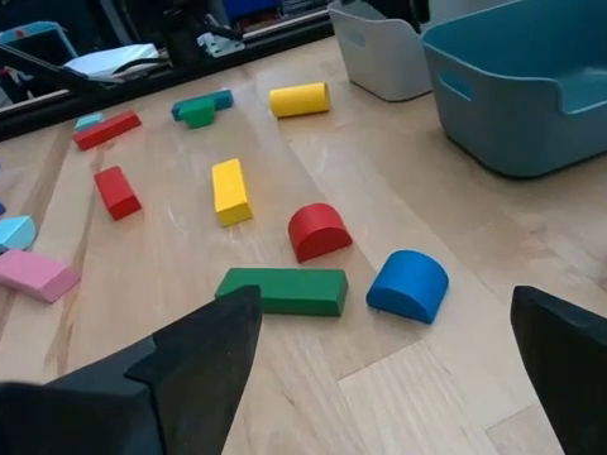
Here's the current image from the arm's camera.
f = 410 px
**Question:** If the blue half-round at (407, 283) tows the green bar behind it, which way is the pair heading in the image, right or left?
**Answer:** right

**Question:** A tray lid slides in from the camera's right side. Which is hidden last: the green bar or the blue half-round at (407, 283)?
**Answer:** the green bar

